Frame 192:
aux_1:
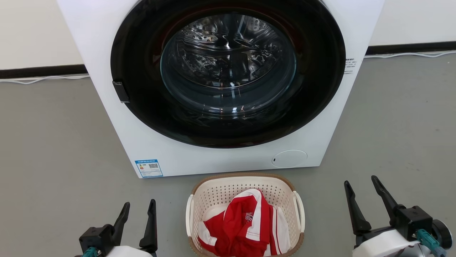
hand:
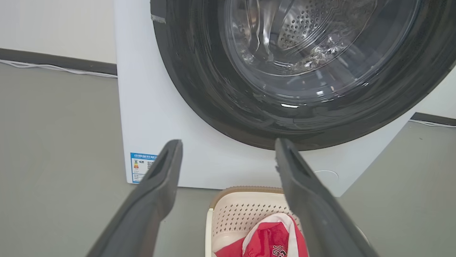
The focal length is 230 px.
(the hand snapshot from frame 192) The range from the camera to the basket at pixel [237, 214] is 0.513 m.
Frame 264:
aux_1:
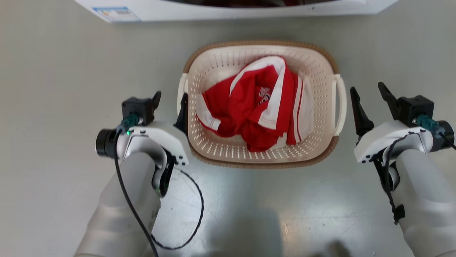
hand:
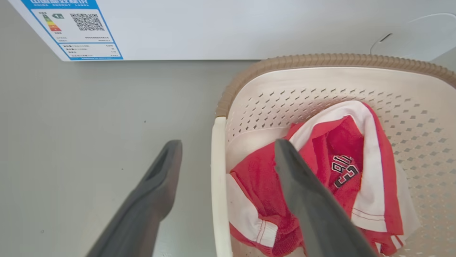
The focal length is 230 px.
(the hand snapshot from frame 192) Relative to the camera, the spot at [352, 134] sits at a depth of 0.453 m.
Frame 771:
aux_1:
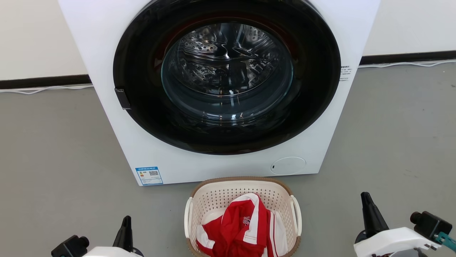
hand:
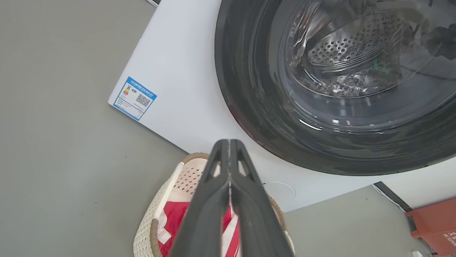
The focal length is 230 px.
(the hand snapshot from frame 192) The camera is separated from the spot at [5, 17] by 0.849 m.
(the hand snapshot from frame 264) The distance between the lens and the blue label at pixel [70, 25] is 0.251 m.
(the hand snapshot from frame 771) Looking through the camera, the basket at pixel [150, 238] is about 0.358 m away.
